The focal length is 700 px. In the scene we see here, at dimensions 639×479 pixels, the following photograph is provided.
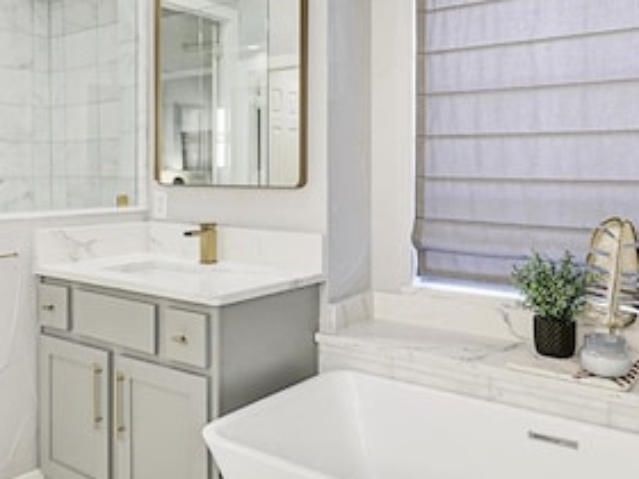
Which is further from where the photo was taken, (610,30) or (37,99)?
(37,99)

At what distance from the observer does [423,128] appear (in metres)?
2.55

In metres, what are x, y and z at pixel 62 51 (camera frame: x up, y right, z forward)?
(0.78, -1.06, 2.71)

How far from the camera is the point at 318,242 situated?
95.5 inches

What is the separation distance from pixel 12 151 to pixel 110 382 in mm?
990

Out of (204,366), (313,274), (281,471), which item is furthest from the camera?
(313,274)

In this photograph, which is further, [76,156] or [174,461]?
[76,156]

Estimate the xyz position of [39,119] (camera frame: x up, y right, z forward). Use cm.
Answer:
(48, -113, 266)

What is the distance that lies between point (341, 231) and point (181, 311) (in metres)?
0.69

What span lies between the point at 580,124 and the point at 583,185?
0.63 feet

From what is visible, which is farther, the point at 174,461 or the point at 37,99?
the point at 37,99

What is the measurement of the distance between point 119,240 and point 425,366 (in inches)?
50.8

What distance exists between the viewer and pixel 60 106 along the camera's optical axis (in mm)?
2724

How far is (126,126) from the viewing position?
9.48 feet

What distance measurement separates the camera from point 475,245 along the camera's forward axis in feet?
8.10

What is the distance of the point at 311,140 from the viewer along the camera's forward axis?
2.42 m

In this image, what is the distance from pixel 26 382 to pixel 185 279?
2.39ft

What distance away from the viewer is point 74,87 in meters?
2.76

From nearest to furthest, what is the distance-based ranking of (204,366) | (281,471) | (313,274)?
(281,471), (204,366), (313,274)

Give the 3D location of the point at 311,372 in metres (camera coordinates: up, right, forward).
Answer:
(-0.44, -0.04, 2.42)

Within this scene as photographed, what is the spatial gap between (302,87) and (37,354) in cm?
136

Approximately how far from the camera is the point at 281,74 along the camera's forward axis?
96.8 inches

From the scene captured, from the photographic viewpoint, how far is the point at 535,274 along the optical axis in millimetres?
2129
